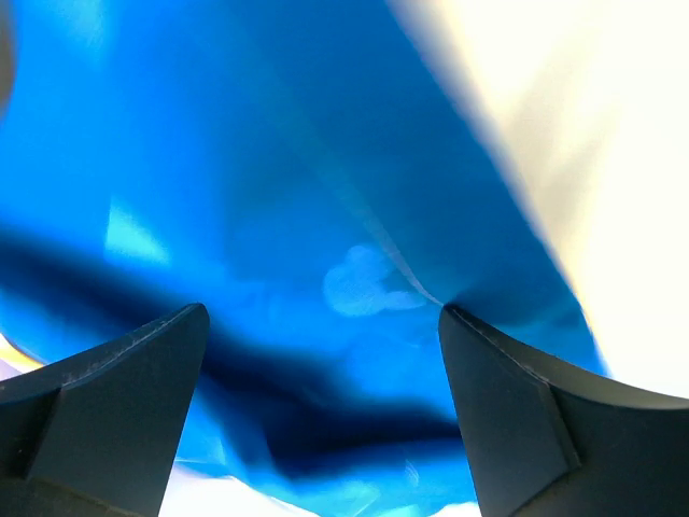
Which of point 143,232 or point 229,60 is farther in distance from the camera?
point 143,232

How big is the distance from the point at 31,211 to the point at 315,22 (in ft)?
0.436

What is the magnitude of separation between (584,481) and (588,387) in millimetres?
16

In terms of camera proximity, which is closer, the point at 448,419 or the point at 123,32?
the point at 123,32

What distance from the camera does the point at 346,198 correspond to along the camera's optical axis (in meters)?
0.123

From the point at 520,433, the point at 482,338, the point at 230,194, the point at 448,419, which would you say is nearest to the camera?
the point at 520,433

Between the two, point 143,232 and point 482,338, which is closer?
point 482,338

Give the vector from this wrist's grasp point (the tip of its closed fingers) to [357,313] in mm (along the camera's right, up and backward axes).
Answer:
(12, -1, -5)

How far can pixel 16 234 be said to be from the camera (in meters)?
0.163

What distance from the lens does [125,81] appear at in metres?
0.115

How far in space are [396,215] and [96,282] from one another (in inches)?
5.04

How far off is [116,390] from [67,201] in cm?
9.5

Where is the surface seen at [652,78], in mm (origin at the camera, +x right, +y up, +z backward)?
(60, 36, -80)

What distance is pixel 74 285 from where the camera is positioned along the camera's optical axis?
0.174 m

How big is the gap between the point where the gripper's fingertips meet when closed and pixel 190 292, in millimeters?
56

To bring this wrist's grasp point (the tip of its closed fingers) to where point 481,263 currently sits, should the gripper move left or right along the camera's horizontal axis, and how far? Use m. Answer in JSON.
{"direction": "right", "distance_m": 0.048}

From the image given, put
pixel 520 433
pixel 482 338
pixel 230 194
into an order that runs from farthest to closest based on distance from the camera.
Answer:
pixel 230 194, pixel 482 338, pixel 520 433

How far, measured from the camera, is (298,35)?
9.5 cm

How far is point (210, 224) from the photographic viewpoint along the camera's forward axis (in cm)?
14.2

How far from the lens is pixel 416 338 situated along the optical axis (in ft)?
0.517

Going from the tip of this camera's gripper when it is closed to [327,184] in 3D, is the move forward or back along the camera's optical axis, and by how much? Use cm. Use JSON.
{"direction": "back", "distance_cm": 2.8}

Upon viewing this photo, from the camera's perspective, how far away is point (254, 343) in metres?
0.173

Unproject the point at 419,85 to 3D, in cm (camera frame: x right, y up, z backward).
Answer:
(1.8, 4.1, -9.5)

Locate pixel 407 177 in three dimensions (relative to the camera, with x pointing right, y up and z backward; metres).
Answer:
(0.018, 0.024, -0.113)

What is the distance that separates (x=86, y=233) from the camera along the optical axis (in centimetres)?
15.8

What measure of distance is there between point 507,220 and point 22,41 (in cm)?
14.3

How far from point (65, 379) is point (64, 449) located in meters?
0.014
